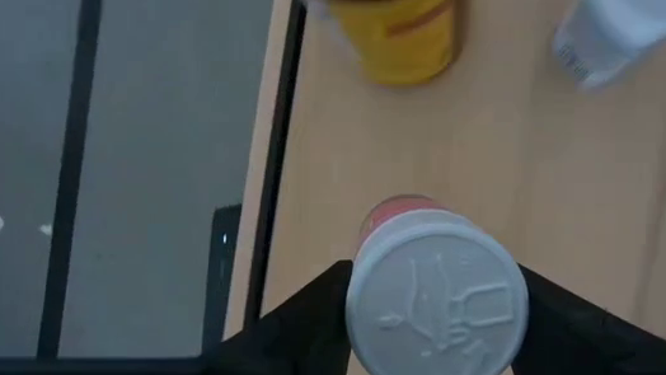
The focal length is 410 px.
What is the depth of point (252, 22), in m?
1.138
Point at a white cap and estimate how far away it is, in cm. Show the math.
Pixel: (437, 289)
Endpoints: (347, 305), (526, 305)
Size in the image = 526 - 347 = 179 px
Real size ≈ 3.7 cm
Distance = focal length × real size / size in the image = 410 × 3.7 / 179 = 8.5 cm
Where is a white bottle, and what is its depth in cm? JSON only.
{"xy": [629, 12], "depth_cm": 14.4}
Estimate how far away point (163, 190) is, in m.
1.188
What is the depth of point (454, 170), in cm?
21.8
